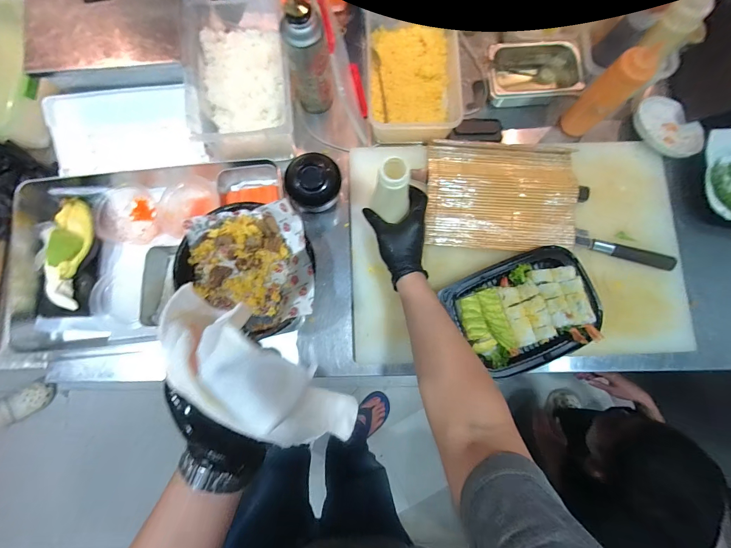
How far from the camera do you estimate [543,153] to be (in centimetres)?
58.5

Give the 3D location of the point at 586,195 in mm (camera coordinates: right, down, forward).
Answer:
(386, -137, 565)

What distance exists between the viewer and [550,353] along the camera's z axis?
1.755ft

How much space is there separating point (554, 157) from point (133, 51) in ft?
2.351

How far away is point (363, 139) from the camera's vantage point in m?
0.590

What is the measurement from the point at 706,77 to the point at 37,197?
1.187 metres

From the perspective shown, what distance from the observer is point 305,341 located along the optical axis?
0.577 metres

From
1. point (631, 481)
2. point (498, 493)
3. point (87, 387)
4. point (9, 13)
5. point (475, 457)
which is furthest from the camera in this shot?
point (87, 387)

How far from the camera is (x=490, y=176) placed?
0.587 metres

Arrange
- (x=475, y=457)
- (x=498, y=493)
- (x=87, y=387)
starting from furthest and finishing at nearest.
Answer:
1. (x=87, y=387)
2. (x=475, y=457)
3. (x=498, y=493)

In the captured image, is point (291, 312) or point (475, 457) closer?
point (475, 457)

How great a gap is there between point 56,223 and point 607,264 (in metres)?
0.947

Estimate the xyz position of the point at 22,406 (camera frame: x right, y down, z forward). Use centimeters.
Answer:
(-132.8, 51.5, 125.2)

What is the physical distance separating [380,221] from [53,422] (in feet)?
5.377

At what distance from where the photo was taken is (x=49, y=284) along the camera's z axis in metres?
0.533

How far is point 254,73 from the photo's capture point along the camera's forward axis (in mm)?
575

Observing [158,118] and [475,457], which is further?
[158,118]

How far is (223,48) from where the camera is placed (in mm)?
562

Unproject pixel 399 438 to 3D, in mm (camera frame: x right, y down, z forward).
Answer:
(136, 661, 1300)

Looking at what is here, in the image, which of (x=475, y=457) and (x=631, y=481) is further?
(x=631, y=481)

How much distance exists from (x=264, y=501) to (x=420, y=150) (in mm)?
825

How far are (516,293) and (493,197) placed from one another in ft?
0.594

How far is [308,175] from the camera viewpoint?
0.529 meters
